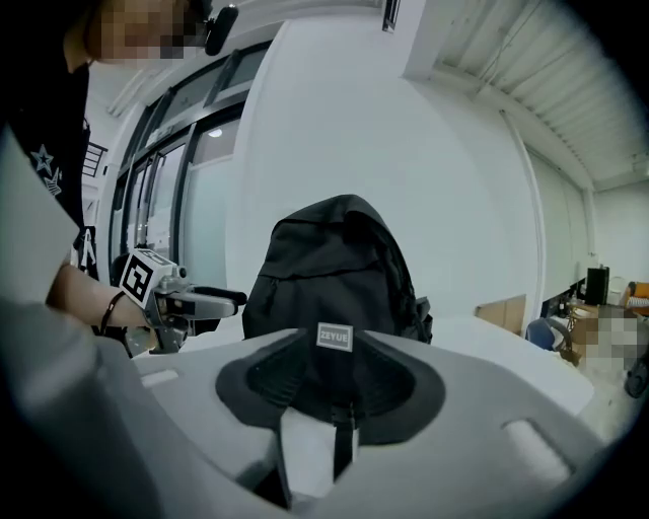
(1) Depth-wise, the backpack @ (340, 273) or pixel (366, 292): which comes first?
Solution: pixel (366, 292)
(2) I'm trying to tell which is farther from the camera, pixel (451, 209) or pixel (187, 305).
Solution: pixel (451, 209)
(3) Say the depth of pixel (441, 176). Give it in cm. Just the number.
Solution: 68.8
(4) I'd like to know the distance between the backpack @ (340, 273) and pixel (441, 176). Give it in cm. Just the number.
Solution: 92.2
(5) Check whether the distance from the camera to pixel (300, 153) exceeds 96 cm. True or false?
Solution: false
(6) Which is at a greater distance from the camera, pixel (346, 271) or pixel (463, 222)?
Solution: pixel (463, 222)
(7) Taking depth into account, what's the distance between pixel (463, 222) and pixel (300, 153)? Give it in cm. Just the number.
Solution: 99.1
